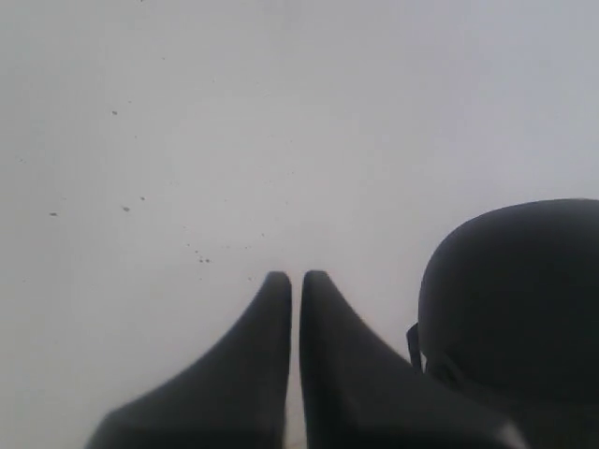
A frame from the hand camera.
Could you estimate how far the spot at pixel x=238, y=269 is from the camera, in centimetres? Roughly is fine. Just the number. 70
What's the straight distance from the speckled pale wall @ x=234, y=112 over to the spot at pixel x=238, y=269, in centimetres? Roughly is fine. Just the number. 24
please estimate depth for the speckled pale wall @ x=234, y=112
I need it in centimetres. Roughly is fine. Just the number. 70
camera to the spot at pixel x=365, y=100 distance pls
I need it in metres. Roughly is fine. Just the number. 0.74
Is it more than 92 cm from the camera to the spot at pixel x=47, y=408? No
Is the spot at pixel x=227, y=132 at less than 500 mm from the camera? No
